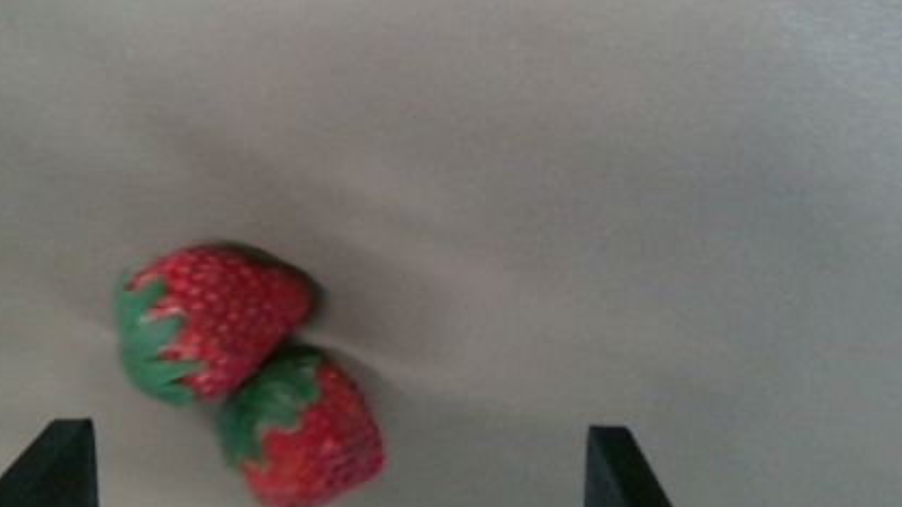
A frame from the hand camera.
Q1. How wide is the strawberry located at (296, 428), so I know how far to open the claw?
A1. Close to 1.2 inches.

